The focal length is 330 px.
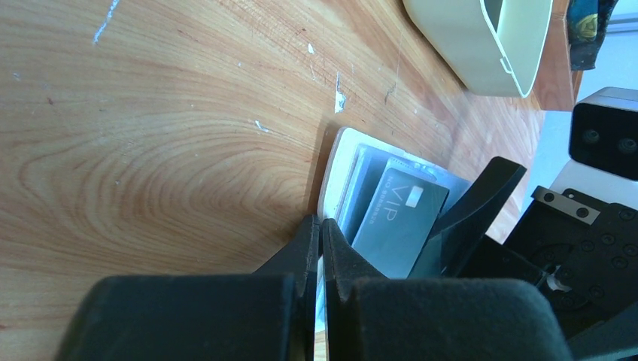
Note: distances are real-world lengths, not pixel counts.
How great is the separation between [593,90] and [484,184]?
0.694 meters

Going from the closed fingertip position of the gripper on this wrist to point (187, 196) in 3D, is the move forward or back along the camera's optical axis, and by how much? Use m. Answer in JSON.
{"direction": "back", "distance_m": 0.045}

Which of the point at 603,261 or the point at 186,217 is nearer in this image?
the point at 186,217

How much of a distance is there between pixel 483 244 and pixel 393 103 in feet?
0.367

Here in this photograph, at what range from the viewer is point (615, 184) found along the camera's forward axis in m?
0.188

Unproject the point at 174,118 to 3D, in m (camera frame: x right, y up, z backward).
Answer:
(-0.045, 0.020, -0.097)

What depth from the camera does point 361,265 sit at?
3.51 inches

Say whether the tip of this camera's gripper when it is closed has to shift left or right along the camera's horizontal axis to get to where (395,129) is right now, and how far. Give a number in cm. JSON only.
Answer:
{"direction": "right", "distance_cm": 4.4}

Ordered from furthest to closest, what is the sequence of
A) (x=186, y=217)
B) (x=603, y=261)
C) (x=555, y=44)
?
(x=555, y=44) > (x=603, y=261) > (x=186, y=217)

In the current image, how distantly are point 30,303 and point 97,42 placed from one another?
0.066 m

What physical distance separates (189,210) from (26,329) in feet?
0.157

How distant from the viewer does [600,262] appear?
16.7cm

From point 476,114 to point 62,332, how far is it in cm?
33.0

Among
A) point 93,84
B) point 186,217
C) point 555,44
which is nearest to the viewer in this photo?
point 93,84

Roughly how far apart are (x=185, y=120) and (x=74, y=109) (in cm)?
2.8

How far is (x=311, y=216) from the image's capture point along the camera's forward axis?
0.146 meters

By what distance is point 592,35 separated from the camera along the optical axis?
12.81 inches

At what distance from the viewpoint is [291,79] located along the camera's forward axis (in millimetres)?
128

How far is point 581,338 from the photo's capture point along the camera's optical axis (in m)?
0.128

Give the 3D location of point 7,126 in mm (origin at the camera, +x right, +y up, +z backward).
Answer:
(-69, 12, -70)

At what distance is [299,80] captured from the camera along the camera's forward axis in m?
0.131

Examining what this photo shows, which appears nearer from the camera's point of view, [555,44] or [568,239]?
[568,239]

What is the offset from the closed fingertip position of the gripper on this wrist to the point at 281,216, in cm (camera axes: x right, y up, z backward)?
(-1.8, 0.5, 1.1)

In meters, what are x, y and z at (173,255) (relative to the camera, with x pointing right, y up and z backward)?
(-0.049, -0.023, -0.104)

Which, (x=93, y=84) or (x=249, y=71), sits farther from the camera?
(x=249, y=71)

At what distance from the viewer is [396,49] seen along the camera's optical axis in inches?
7.14

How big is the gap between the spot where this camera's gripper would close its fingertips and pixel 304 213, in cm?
1.0
